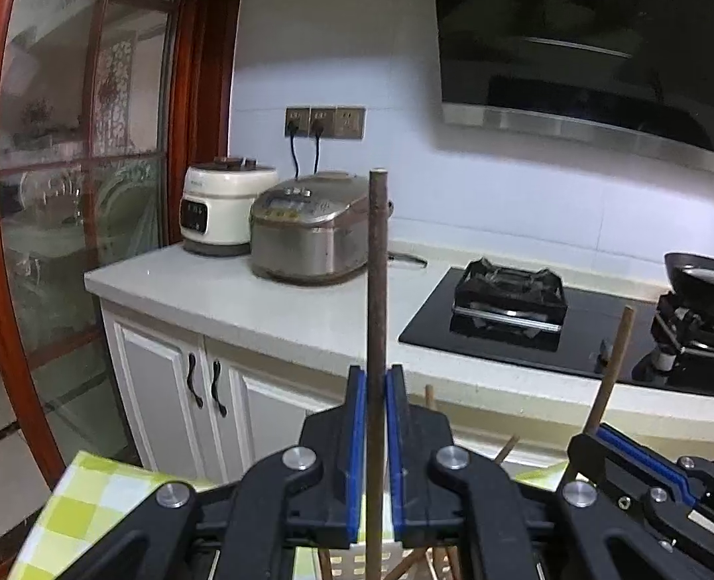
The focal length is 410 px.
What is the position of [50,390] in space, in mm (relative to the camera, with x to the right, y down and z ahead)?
(-891, 296, 913)

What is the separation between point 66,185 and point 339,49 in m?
0.869

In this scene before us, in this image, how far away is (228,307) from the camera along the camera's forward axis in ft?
2.426

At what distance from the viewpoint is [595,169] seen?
883mm

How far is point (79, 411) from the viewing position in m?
1.034

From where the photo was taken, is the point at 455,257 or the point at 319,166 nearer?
the point at 455,257

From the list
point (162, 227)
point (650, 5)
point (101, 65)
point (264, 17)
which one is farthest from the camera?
point (162, 227)

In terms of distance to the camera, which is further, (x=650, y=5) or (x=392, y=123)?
(x=392, y=123)

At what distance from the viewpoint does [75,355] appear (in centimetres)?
101.1

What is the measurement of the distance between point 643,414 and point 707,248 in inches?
28.20

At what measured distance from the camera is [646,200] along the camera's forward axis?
2.778 ft

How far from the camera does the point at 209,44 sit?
3.749 feet

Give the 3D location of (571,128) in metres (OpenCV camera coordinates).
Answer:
(0.496, -0.374, 0.806)

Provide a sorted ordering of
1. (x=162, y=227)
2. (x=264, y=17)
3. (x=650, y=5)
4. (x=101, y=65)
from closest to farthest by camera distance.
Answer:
(x=650, y=5)
(x=101, y=65)
(x=264, y=17)
(x=162, y=227)

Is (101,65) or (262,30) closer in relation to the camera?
(101,65)

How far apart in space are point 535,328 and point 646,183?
55.8 centimetres

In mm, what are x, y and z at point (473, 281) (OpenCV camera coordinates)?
(219, -16, 750)

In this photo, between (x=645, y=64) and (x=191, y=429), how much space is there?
1.308m

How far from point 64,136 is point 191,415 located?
80.6 centimetres

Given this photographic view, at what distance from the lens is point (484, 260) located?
0.871 metres

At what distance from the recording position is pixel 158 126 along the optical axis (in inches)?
45.90

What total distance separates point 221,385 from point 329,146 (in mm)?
745

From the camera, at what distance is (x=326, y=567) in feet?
0.728
